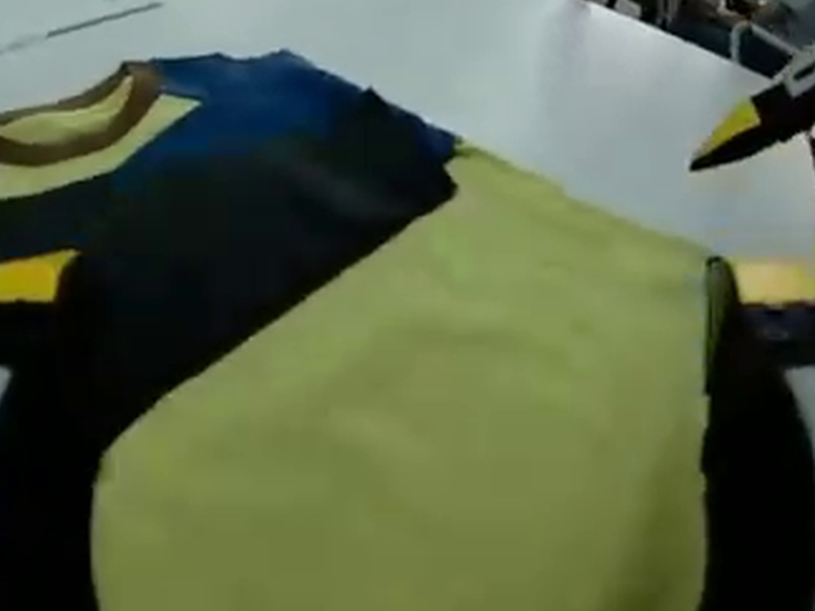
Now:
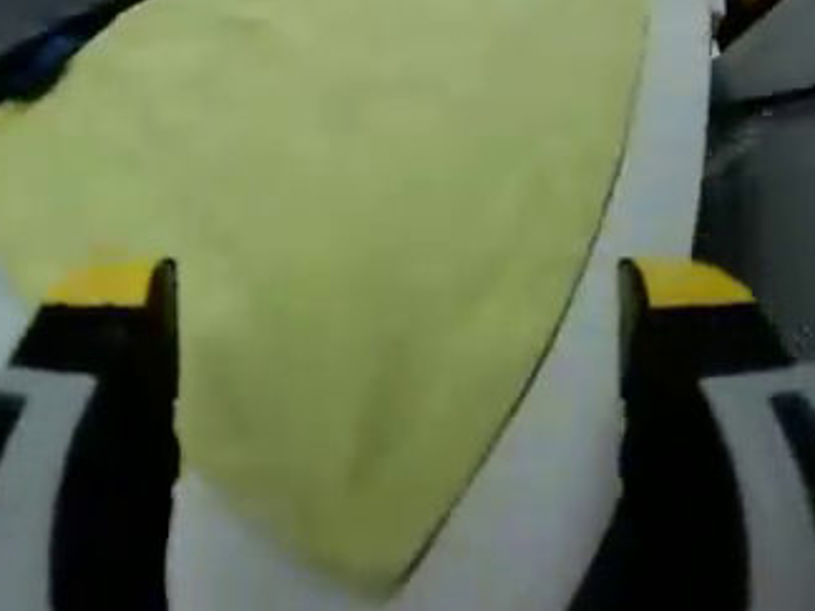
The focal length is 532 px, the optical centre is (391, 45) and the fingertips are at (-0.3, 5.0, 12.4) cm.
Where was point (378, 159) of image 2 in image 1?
out of view
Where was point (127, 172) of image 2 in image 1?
out of view
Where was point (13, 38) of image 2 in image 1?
[11, 397]
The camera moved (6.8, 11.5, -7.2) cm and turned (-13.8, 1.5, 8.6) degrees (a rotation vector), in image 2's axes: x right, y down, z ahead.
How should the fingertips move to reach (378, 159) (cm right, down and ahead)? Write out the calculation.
Match in image 1: out of view, so can't triangulate
Estimated depth ≈ 19.1 cm
Right of the camera = (x - centre x) * depth / focal length = (378 - 391) * 19.1 / 532 = -0.5 cm
Down from the camera = (y - centre y) * depth / focal length = (159 - 45) * 19.1 / 532 = 4.1 cm
From the fingertips = (right, down, depth) - fingertips = (-0.5, 4.1, 19.1) - (-0.3, 5.0, 12.4) = (-0.2, -0.9, 6.7) cm
Between the fingers? no
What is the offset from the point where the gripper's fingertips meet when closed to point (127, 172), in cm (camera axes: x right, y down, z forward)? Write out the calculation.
Match in image 1: out of view, so can't triangulate
Estimated depth ≈ 17.4 cm
Right of the camera ≈ -9.7 cm
Down from the camera ≈ 4.7 cm
From the fingertips = (right, down, depth) - fingertips = (-9.7, 4.7, 17.4) - (-0.3, 5.0, 12.4) = (-9.4, -0.3, 5.0) cm
Between the fingers? no
